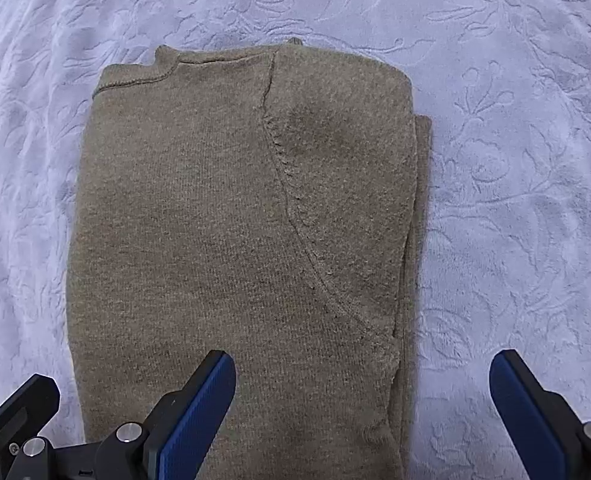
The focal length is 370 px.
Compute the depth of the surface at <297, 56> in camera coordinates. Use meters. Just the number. 0.238
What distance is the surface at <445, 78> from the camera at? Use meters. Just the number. 0.235
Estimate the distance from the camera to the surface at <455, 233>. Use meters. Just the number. 0.218
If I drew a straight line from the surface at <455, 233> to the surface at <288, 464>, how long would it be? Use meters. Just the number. 0.179
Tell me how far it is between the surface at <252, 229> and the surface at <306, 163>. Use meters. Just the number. 0.052
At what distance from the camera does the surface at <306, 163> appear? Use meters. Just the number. 0.227
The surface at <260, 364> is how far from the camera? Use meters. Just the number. 0.218
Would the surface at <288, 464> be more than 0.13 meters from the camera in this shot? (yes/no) yes
